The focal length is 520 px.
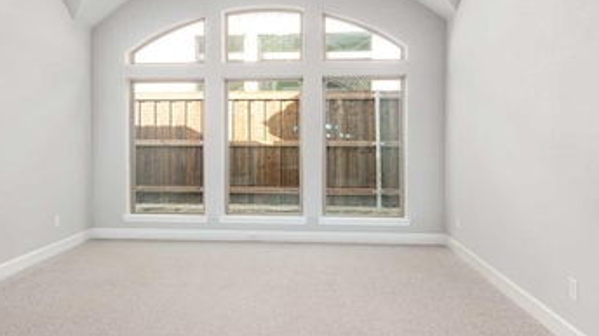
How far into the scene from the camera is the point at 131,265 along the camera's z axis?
4276 mm

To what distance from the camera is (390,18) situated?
533 centimetres

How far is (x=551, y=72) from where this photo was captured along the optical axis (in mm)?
2959

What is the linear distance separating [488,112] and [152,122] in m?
3.46

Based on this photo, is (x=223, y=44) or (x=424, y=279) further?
(x=223, y=44)

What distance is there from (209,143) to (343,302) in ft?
8.77

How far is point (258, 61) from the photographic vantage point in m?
5.46

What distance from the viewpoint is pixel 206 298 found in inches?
134

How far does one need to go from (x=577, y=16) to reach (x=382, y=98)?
297cm

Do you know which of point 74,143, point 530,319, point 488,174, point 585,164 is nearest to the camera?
point 585,164

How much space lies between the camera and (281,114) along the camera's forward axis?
18.4ft

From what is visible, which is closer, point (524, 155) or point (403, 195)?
point (524, 155)

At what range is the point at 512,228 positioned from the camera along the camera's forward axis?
3.56m

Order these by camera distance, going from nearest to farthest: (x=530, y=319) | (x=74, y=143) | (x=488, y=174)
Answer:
(x=530, y=319), (x=488, y=174), (x=74, y=143)

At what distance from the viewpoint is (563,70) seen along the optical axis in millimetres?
2818

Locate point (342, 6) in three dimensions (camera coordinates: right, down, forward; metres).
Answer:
(0.43, -1.68, 5.36)

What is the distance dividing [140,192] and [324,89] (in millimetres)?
2330

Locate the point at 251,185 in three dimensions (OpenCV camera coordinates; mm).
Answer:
(-546, 187, 5684)

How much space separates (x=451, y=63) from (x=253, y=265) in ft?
8.83

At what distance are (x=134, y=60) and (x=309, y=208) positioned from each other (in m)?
2.48

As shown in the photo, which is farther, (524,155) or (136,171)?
(136,171)

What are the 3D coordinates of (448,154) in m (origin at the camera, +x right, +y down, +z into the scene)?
(1.45, -0.15, 5.25)

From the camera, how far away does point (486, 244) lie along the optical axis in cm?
412
